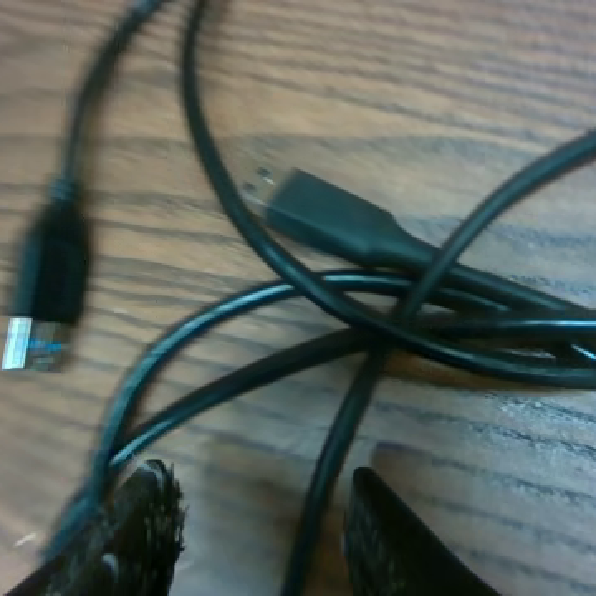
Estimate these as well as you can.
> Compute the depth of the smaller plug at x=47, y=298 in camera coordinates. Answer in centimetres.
13.5
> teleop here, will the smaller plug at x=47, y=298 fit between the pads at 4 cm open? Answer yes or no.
yes
